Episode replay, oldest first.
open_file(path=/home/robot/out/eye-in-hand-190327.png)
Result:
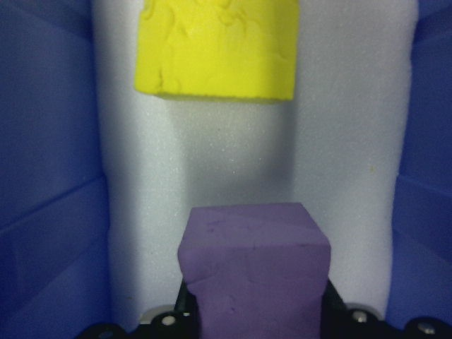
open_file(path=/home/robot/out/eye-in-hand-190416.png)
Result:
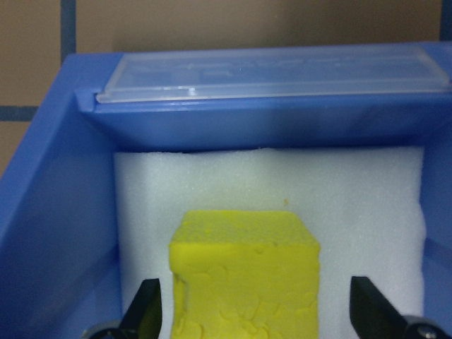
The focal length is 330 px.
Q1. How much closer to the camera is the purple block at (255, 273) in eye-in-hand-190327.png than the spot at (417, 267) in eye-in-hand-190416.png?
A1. 6.3 cm

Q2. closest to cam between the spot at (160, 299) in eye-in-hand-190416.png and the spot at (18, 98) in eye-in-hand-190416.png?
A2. the spot at (160, 299) in eye-in-hand-190416.png

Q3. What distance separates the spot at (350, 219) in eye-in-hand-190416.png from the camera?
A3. 18.8 cm

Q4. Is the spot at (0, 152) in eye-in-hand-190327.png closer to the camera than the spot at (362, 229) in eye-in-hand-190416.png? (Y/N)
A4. Y

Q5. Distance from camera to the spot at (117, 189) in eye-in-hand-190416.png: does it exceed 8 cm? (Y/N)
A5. Y

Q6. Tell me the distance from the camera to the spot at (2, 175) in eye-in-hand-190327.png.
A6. 11.2 cm

